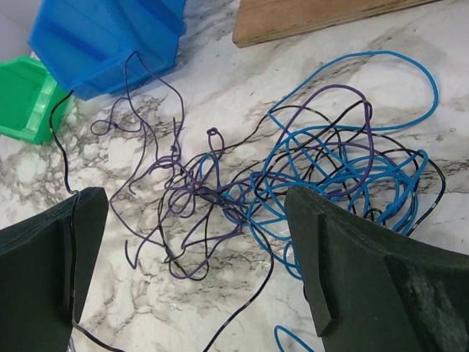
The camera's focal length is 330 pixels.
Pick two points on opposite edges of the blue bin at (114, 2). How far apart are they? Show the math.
Actual size ≈ 18.2 cm
Opposite edges: (39, 9), (184, 29)
Apparent size = √((184 - 39)² + (29 - 9)²) = 146 px
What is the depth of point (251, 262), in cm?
23.7
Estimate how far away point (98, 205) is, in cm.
13.7
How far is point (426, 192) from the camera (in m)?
0.184
